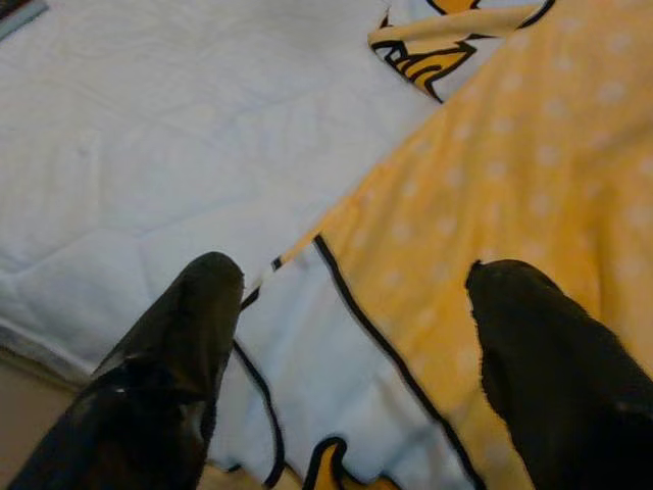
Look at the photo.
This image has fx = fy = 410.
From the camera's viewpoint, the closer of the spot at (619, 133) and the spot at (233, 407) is the spot at (619, 133).
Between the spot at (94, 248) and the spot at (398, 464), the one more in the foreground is the spot at (398, 464).
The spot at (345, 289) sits 8.9 inches from the camera.
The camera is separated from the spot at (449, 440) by 8.1 inches.
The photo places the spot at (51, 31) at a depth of 16.9 inches.
